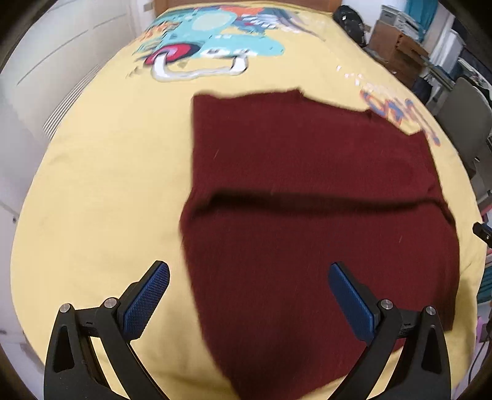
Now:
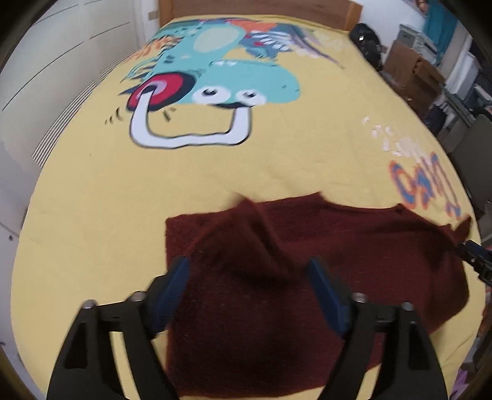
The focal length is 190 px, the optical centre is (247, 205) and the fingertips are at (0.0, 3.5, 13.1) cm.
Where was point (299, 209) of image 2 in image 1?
[284, 100]
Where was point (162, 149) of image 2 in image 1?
[182, 81]
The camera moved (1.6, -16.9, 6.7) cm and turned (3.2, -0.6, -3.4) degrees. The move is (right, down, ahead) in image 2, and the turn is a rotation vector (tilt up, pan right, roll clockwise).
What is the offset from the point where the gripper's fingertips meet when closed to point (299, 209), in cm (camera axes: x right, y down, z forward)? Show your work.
In image 1: (284, 100)
Lens distortion: too large to triangulate
Depth ≈ 23.0 cm
Right of the camera ≈ 6.5 cm
Down from the camera ≈ 0.5 cm
From the fingertips = (right, down, depth) - fingertips = (6.5, 0.5, 23.0) - (0.0, 3.5, 13.1) = (6.5, -3.0, 9.9) cm
Between the fingers? no
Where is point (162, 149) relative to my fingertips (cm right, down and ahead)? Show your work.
In image 1: (182, 81)
Lens distortion: too large to triangulate
Depth ≈ 27.7 cm
Right of the camera ≈ -13.7 cm
Down from the camera ≈ -9.1 cm
From the fingertips = (right, down, depth) - fingertips = (-13.7, -9.1, 27.7) - (0.0, 3.5, 13.1) = (-13.7, -12.6, 14.6) cm
Between the fingers? no
